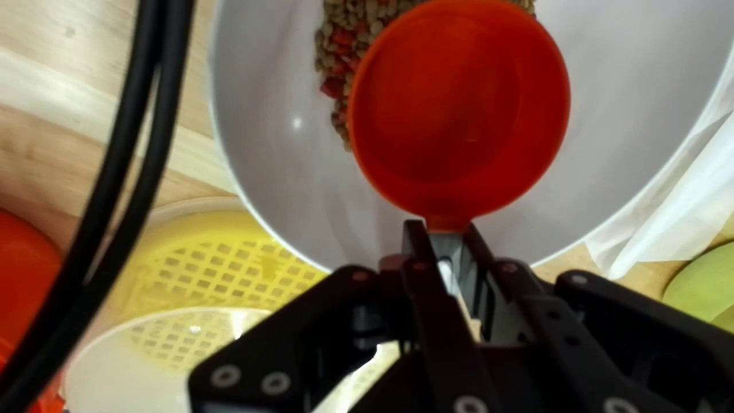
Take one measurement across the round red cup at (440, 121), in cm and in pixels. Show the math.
True size: about 8.2 cm
Opposite edges: (367, 179), (550, 35)
Size in pixels = sqrt((550 - 367)^2 + (179 - 35)^2) = 233 px
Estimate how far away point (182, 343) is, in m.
0.282
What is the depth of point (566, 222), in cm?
21.3
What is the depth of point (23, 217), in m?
0.225
